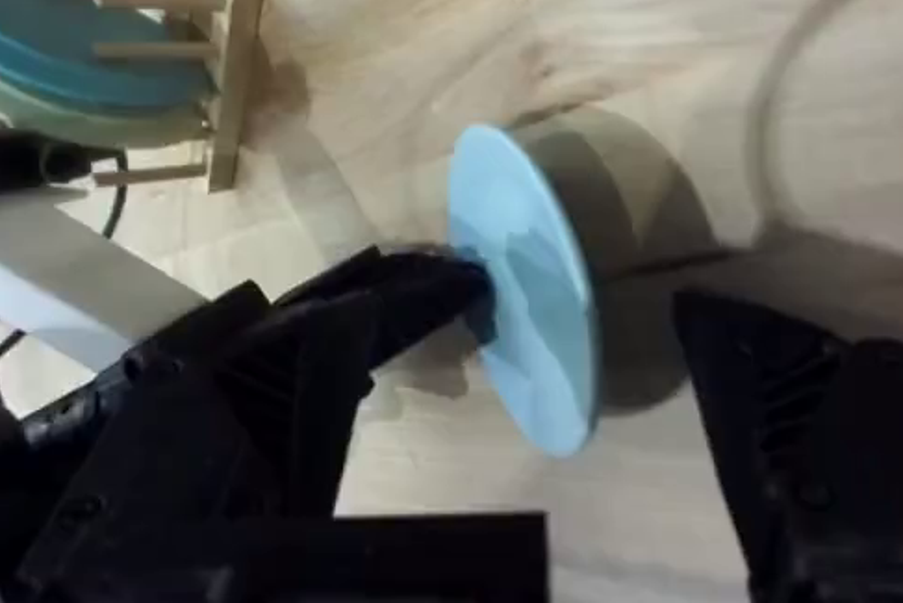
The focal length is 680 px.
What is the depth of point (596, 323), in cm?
18.3
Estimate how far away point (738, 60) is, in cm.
19.4
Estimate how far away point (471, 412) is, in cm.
30.4
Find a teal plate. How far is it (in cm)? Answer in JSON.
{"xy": [32, 28], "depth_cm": 30.9}
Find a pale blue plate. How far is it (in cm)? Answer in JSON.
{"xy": [523, 288], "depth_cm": 23.7}
